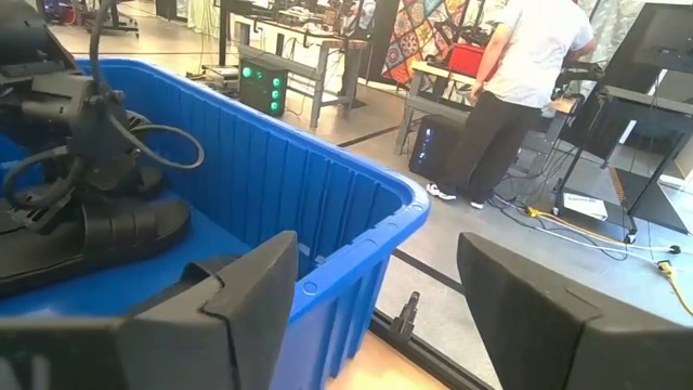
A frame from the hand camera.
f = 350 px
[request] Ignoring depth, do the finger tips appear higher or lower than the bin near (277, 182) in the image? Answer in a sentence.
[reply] In the image, the finger tips appear lower than the bin near (277, 182).
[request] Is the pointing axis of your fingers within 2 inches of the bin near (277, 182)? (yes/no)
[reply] no
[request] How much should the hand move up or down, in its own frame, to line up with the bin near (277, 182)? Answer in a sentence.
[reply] In the gripper's own frame, the vertical correction needed to align with the bin near (277, 182) is 3.3 inches down.
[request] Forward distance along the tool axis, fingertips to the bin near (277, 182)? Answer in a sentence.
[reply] Along the tool axis, the bin near (277, 182) sits beyond the tool tip by 12.5 inches.
